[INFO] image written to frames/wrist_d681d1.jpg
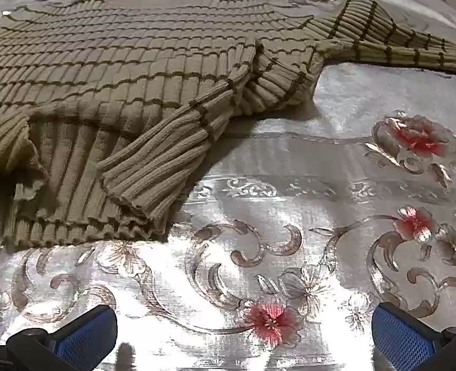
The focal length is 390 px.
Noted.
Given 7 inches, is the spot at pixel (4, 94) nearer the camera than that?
No
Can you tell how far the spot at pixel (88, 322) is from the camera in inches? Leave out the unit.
4.3
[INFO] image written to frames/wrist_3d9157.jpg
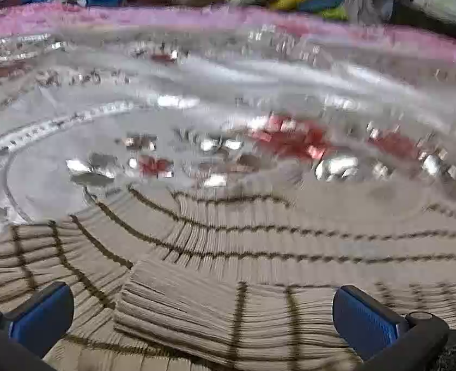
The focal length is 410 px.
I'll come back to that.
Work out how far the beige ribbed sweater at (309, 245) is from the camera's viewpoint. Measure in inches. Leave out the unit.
10.9
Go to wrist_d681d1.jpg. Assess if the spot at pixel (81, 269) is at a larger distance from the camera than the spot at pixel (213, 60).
No
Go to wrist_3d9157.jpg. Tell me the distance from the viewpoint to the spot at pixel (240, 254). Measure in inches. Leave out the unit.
10.3
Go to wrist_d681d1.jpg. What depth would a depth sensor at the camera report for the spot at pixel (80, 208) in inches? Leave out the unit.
8.0
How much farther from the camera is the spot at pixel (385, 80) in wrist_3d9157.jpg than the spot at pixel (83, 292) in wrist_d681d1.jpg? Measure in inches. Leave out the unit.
18.1
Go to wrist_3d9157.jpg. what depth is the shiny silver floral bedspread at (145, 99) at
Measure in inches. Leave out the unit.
18.9
